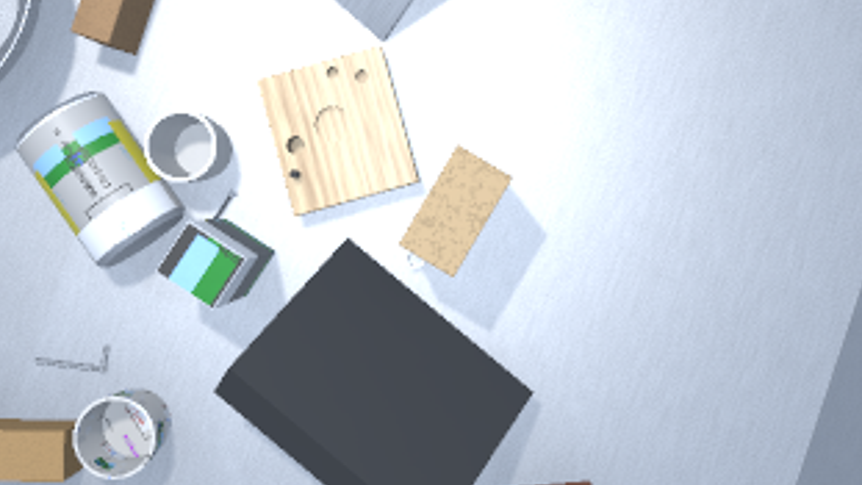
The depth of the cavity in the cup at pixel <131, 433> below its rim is 5 cm.
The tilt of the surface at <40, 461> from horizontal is 0°.
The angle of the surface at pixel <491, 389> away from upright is 52°.
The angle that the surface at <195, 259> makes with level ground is 0°.
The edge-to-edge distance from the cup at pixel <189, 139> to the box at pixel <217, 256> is 3 cm.
